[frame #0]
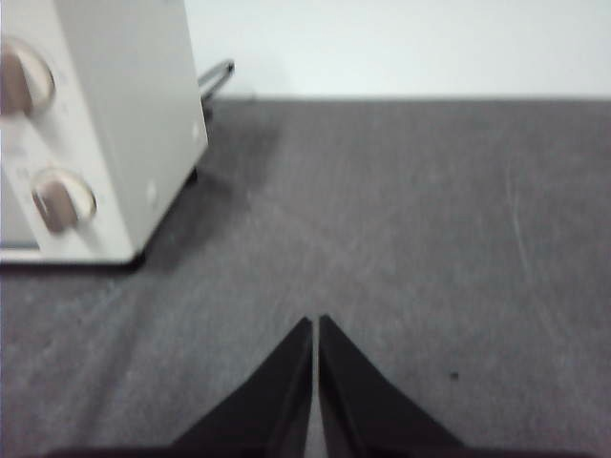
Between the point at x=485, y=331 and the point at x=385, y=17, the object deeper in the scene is the point at x=385, y=17.
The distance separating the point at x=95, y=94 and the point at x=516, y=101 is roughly 0.600 m.
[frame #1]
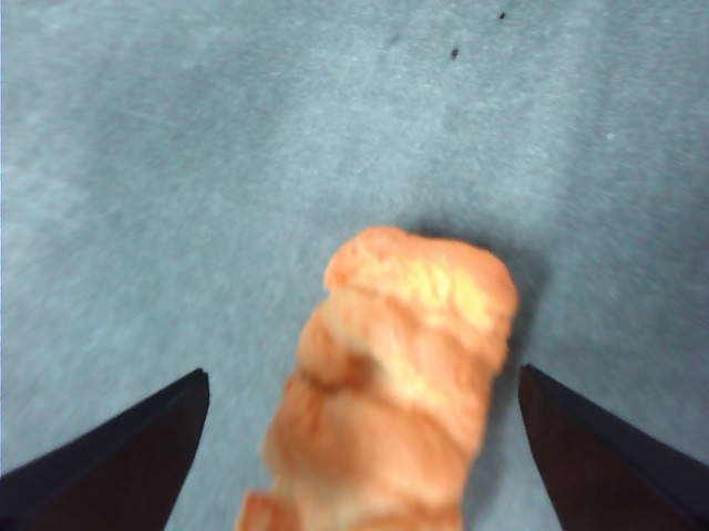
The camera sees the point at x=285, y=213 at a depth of 0.187 m.
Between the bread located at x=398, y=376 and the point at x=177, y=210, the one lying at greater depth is the point at x=177, y=210.
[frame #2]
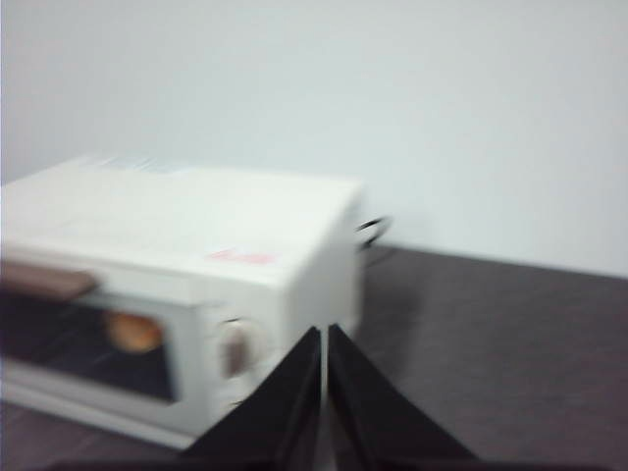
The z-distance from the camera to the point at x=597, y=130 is 0.583 m.
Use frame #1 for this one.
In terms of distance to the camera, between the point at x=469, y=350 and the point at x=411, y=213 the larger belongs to the point at x=411, y=213.
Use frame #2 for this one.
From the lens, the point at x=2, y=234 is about 0.355 m away.
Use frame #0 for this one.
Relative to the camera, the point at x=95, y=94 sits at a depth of 0.243 m.
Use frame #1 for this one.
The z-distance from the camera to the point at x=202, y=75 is 0.208 m.
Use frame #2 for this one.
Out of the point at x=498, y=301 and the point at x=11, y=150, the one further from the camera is the point at x=11, y=150.
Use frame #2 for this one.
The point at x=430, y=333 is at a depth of 0.548 m.
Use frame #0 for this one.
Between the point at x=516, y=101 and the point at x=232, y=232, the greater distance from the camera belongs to the point at x=516, y=101.
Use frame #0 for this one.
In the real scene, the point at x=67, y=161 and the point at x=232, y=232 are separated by 0.147 m, point to point.
